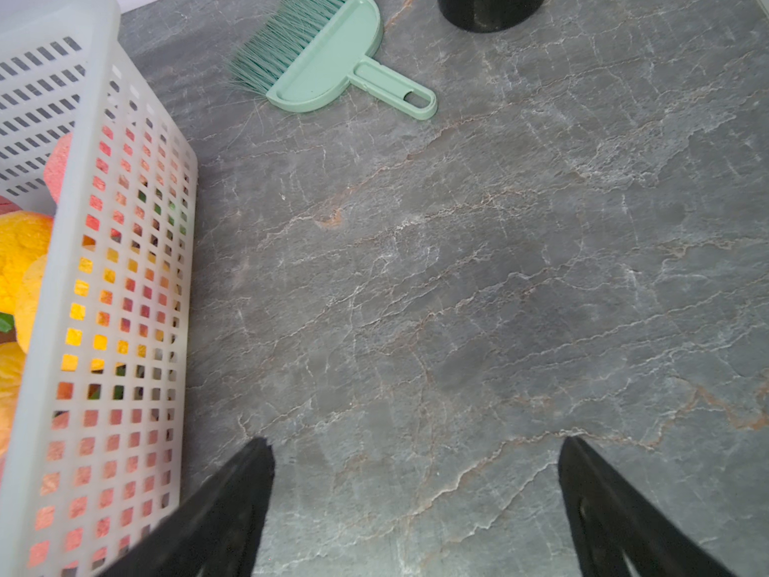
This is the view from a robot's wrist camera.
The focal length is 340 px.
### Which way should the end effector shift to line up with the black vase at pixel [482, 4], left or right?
right

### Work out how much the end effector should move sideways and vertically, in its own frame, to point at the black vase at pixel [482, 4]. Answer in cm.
You'd move 4.8 cm right and 14.0 cm up.

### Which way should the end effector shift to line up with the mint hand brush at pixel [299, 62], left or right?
left

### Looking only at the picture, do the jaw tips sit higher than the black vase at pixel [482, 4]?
No.

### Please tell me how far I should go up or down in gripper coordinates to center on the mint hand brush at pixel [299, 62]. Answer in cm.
It's 10.7 cm up in the gripper's frame.

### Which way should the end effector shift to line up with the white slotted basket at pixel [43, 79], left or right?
left

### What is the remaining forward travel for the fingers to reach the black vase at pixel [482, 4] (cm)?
Close to 23.9 cm.

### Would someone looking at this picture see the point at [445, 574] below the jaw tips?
Yes.

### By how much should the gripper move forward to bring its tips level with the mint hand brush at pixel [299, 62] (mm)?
263 mm or so.

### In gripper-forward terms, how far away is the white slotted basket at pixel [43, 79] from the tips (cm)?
19.7 cm ahead.

